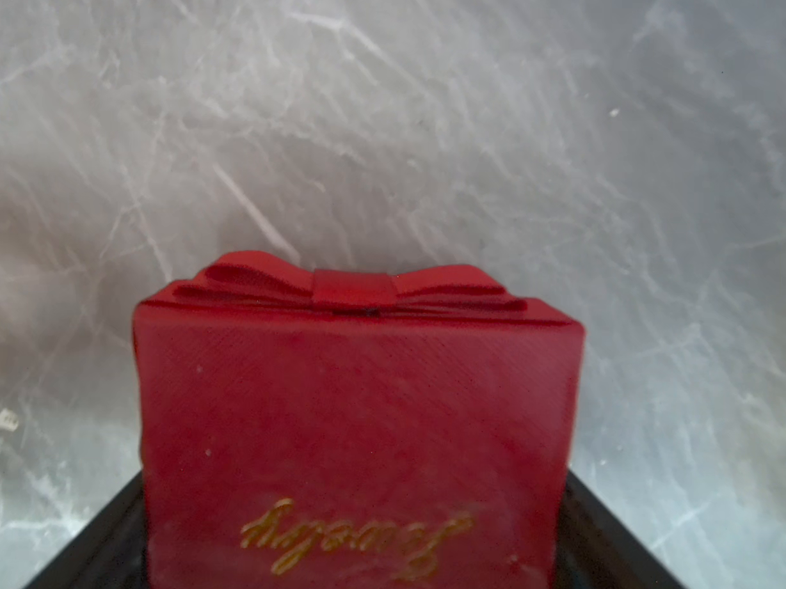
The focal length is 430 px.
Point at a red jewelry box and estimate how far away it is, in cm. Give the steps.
Pixel: (368, 492)
Edges: (142, 442), (569, 442)
Span in pixels = 569 - 142 = 427 px
Physical span ≈ 7.7 cm
Distance = focal length · physical span / span in pixels = 430 · 7.7 / 427 = 7.8 cm
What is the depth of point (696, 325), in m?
0.114
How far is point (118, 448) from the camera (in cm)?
12.2
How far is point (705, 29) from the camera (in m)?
0.107
